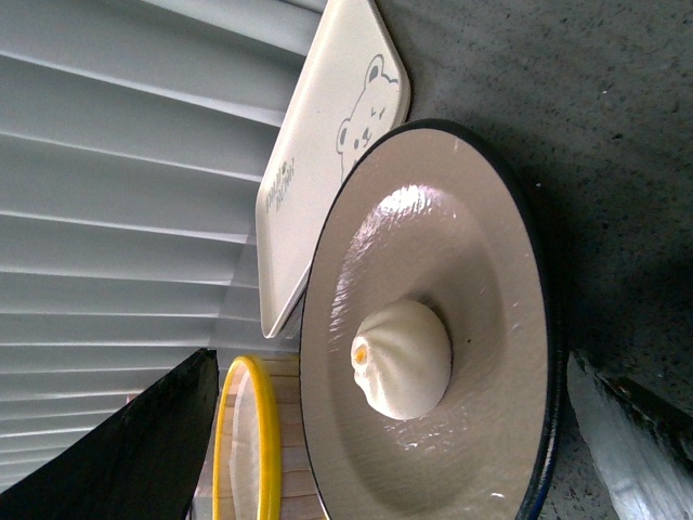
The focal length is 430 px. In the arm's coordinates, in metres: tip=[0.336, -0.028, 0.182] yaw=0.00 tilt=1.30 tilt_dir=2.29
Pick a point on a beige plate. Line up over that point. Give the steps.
Beige plate: pixel (425, 226)
Spot straight below the gripper: (665, 374)
Gap right in the image: about -0.092 m
Gap up in the image: about 0.079 m
Image right, in the arm's axes = (cos(yaw), sin(yaw)) = (cos(0.00), sin(0.00)) = (1.000, 0.000)
Image up, in the arm's axes = (-sin(yaw), cos(yaw)) = (0.000, 1.000)
Move = gap right * image right + gap up * image up = -0.092 * (1.000, 0.000) + 0.079 * (0.000, 1.000) = (-0.092, 0.079) m
Goal = tip + move = (0.336, -0.028) + (-0.092, 0.079) = (0.244, 0.051) m
Distance to move = sqrt((-0.092)^2 + 0.079^2) = 0.121 m
Lined up to begin with (within 0.02 m)? 0.121 >= 0.02, so no
